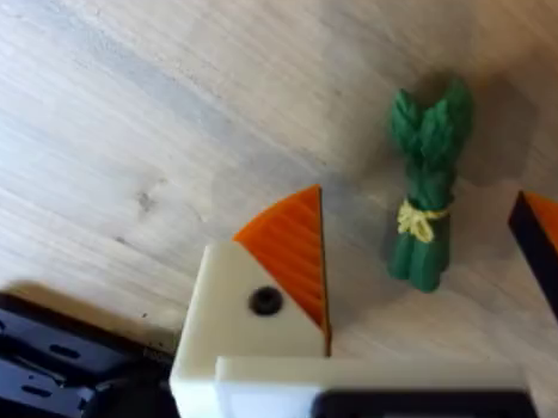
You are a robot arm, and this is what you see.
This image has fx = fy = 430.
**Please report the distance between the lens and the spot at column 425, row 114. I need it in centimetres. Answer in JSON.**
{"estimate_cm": 16.7}

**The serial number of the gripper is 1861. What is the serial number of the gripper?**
The serial number of the gripper is 1861.

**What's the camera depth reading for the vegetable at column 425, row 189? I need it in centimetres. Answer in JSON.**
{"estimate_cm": 18.2}

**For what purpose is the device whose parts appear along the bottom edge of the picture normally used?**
Grasping and holding objects

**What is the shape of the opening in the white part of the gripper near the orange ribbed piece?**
The opening is round.

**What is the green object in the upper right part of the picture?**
It is a toy bundle of asparagus tied with a yellow string.

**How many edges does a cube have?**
Twelve edges

